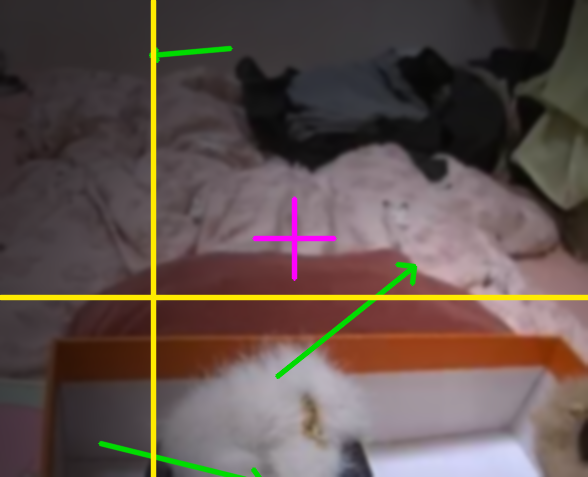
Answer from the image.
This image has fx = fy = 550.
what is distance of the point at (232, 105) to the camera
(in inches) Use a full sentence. From where the picture was taken, the point at (232, 105) is about 39.8 inches away.
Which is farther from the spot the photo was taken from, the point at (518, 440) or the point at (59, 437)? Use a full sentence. Of the point at (518, 440) and the point at (59, 437), the more remote from the camera is the point at (518, 440).
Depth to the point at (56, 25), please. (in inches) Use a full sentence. In this image, the depth of the point at (56, 25) is roughly 46.7 inches.
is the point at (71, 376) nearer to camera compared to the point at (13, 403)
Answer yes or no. Yes.
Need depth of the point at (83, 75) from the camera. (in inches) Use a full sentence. The depth of the point at (83, 75) is 41.2 inches.
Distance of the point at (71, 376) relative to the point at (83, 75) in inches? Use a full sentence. The point at (71, 376) lies at a distance from the point at (83, 75) of about 39.8 inches.
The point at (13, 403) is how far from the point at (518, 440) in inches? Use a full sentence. The point at (518, 440) and the point at (13, 403) are 10.3 inches apart.
